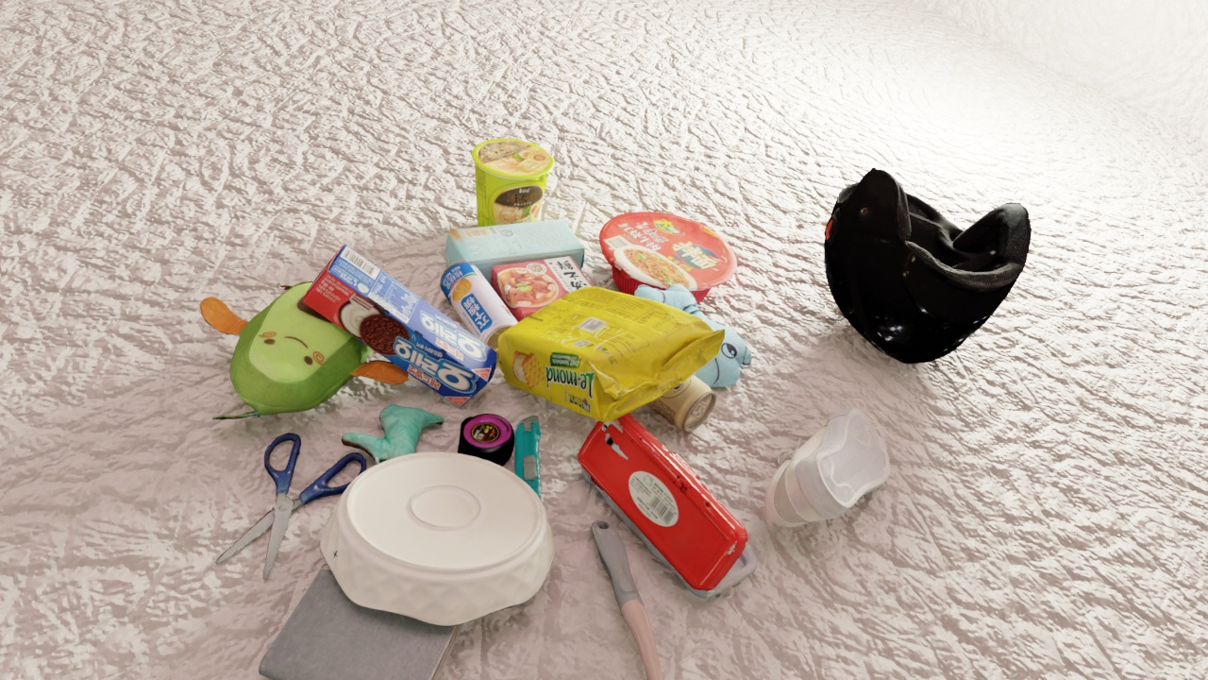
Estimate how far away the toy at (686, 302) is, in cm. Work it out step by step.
Edges: (642, 284), (738, 380)
Real size ≈ 16.7 cm
Size in the image = √((738 - 642)² + (380 - 284)²) = 136 px
Focal length ≈ 870 px
Depth = focal length · real size / size in the image = 870 · 16.7 / 136 = 106.8 cm
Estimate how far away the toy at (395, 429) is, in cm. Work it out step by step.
Edges: (342, 442), (443, 420)
Real size ≈ 10.6 cm
Size in the image = √((443 - 342)² + (442 - 420)²) = 103 px
Depth = focal length · real size / size in the image = 870 · 10.6 / 103 = 89.5 cm
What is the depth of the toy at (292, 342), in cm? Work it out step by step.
Edges: (200, 303), (408, 376)
Real size ≈ 23.5 cm
Size in the image = √((408 - 200)² + (376 - 303)²) = 220 px
Depth = focal length · real size / size in the image = 870 · 23.5 / 220 = 92.9 cm
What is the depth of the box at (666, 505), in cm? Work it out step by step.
Edges: (594, 425), (738, 583)
Real size ≈ 21.2 cm
Size in the image = √((738 - 594)² + (583 - 425)²) = 214 px
Depth = focal length · real size / size in the image = 870 · 21.2 / 214 = 86.2 cm
